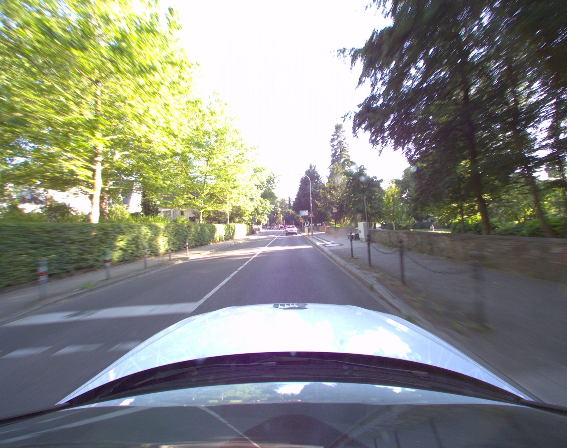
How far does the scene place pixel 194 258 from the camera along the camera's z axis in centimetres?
1228

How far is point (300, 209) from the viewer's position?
6086cm

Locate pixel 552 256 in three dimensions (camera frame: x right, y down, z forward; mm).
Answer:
(5200, 649, 4171)

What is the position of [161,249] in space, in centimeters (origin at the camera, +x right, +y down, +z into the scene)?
(-734, 153, 1238)

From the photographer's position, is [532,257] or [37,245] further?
[37,245]

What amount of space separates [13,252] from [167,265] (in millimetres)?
4550

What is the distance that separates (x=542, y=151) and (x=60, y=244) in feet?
50.1

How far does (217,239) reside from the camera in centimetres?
2214

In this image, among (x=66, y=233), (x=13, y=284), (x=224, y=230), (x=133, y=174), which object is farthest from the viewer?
(x=224, y=230)

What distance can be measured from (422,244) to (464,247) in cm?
205

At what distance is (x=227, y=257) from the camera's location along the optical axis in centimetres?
1155

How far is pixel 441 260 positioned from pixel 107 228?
1285 cm

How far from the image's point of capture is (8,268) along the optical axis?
224 inches

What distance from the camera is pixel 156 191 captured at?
14.4 m

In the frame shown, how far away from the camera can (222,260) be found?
34.3 feet

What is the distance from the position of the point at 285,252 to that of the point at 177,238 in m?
7.38

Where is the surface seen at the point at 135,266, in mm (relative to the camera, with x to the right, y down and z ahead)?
(-6667, 1918, 9314)

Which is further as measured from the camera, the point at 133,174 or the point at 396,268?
the point at 133,174

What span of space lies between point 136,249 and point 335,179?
25.6m

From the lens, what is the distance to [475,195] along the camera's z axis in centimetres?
962

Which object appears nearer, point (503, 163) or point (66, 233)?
point (503, 163)

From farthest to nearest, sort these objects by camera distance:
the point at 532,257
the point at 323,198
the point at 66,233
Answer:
1. the point at 323,198
2. the point at 66,233
3. the point at 532,257

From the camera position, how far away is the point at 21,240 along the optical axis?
5930mm
